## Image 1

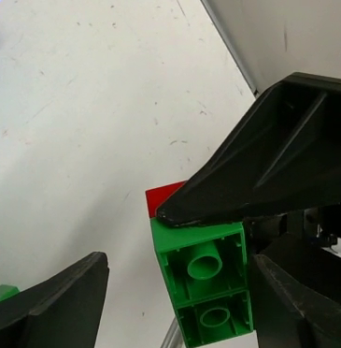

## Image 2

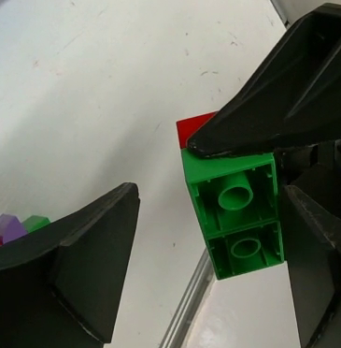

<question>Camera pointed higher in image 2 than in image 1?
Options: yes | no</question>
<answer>no</answer>
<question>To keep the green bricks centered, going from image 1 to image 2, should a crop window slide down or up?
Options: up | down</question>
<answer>up</answer>
